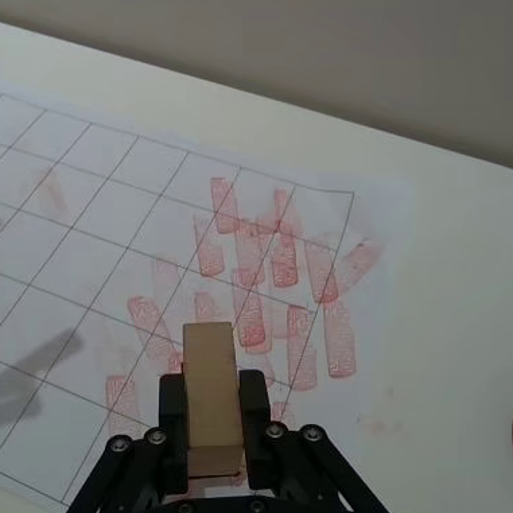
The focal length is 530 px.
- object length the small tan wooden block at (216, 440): 47 mm.
